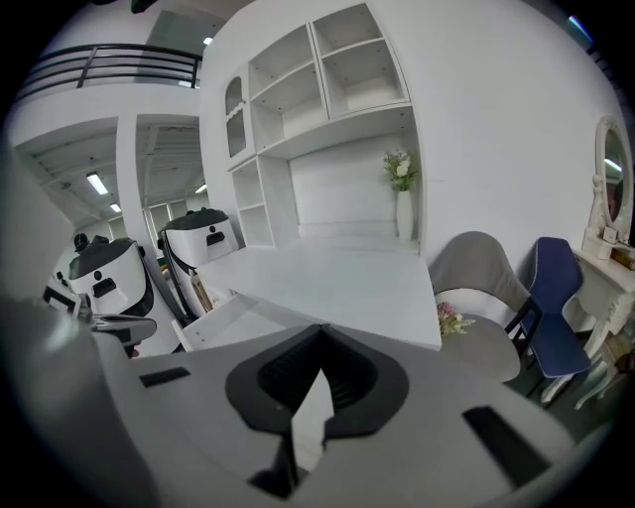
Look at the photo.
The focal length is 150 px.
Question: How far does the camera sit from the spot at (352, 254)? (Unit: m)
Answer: ~0.573 m

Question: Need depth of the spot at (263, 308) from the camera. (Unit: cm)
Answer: ~52.5 cm

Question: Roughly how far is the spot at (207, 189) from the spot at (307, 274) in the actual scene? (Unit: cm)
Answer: ~181.1 cm

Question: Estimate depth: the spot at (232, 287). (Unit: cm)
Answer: ~44.9 cm

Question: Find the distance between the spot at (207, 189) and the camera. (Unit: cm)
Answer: ~142.7 cm

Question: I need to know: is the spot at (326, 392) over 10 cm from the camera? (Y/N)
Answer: Y

